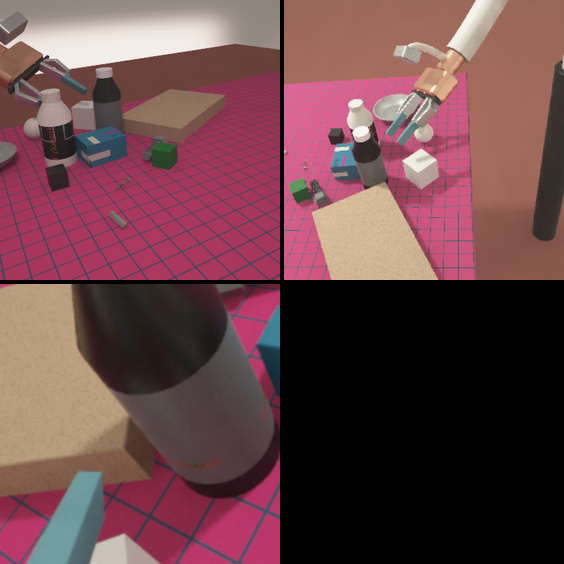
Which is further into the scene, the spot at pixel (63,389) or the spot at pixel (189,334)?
My answer is the spot at pixel (63,389).
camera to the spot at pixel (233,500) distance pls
9.1 inches, roughly.
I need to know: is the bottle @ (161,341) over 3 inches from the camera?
yes
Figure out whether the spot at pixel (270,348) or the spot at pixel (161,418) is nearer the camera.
It's the spot at pixel (161,418).
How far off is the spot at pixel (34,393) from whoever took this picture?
I'd estimate 11.1 inches.
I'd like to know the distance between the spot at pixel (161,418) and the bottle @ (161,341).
~1.4 inches
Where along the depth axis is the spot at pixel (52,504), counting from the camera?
Roughly 10.8 inches.
